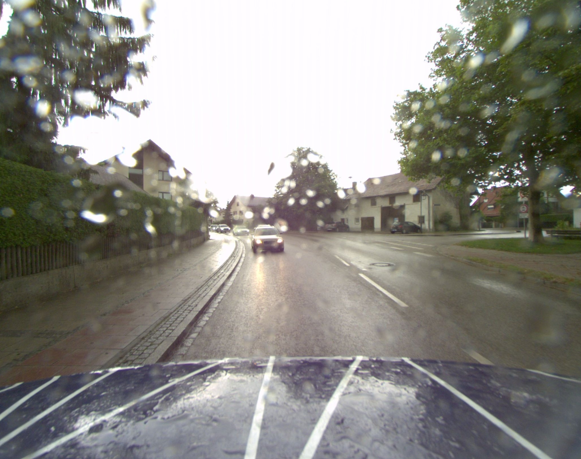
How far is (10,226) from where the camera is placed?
407cm

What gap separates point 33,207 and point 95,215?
1.66 m

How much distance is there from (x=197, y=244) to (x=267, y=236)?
6.28m

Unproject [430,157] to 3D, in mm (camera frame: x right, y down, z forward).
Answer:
(6525, -3382, 12644)

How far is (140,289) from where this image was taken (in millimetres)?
6110

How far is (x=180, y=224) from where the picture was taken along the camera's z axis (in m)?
13.2

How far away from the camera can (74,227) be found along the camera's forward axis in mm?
5529

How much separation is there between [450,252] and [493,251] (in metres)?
1.66

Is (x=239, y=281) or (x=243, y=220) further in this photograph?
(x=243, y=220)

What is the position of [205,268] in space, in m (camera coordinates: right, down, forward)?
(-3.15, 1.42, 9.31)

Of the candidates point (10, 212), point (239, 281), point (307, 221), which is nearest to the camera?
point (10, 212)

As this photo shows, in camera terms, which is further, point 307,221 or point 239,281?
point 307,221

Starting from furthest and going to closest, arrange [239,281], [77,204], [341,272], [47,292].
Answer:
[341,272] > [239,281] > [77,204] > [47,292]

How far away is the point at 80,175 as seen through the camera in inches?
258

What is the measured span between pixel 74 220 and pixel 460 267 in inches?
436

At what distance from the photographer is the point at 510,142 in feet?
34.3

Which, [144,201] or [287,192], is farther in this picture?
[287,192]

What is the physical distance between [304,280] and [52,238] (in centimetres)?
603

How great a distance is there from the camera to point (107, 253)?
6799 millimetres

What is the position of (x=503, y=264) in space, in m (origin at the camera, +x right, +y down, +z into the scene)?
(6.95, 1.14, 9.01)

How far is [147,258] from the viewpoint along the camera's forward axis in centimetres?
921

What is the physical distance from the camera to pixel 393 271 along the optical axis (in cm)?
856

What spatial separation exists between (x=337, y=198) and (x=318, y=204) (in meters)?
6.55
